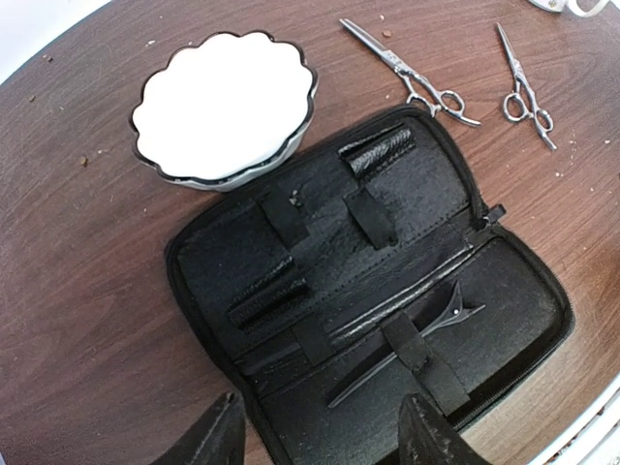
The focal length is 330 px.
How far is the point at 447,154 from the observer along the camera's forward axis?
221 millimetres

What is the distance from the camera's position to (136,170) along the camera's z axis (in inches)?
9.67

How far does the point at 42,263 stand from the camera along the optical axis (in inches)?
9.03

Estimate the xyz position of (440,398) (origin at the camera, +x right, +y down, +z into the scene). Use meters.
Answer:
(0.075, 0.096, 0.175)

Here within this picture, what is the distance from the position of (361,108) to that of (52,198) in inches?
11.92

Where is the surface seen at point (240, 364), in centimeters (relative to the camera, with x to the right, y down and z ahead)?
(-5.1, 8.1, 20.1)

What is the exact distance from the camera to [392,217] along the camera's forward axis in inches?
8.43

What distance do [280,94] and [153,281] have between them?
163 millimetres

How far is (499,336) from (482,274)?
0.144ft

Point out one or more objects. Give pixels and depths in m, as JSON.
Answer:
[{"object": "open black case", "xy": [367, 290], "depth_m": 0.207}]

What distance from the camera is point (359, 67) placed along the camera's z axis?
26.2 centimetres

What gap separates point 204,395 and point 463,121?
0.964 ft

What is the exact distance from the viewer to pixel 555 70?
26.2 centimetres

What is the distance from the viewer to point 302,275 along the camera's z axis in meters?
0.204

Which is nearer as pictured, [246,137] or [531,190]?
[246,137]

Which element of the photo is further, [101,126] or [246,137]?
[101,126]

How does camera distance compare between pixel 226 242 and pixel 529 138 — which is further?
pixel 529 138

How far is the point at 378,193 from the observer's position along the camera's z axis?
0.216 metres
